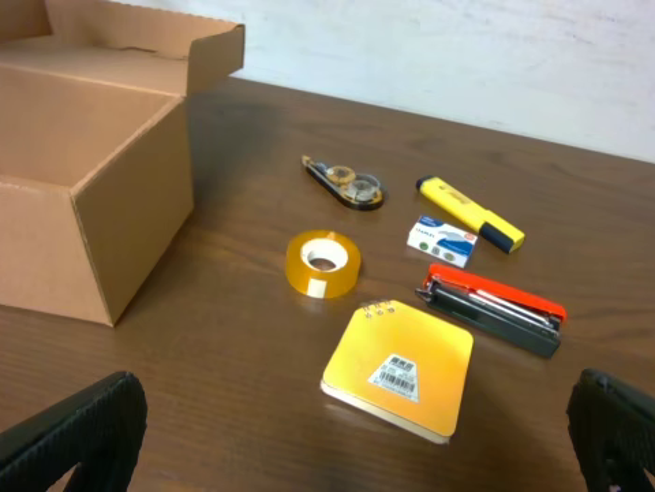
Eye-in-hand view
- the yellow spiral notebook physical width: 3.1 inches
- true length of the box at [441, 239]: 2.0 inches
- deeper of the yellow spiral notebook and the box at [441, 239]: the box
